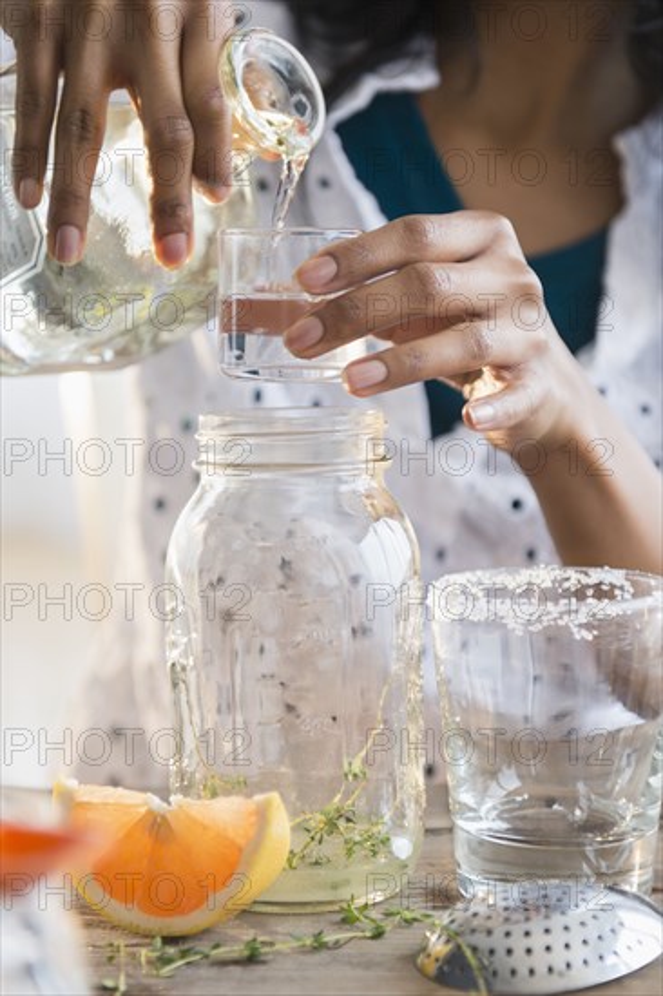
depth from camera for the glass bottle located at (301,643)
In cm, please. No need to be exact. 77 cm
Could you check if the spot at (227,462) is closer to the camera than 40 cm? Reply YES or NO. NO
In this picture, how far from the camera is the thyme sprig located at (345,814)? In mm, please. 758 mm
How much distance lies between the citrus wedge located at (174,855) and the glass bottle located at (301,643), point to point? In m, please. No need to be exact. 0.10 m
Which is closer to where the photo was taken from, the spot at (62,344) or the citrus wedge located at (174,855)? The citrus wedge located at (174,855)
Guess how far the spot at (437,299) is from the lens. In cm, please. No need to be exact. 81 cm
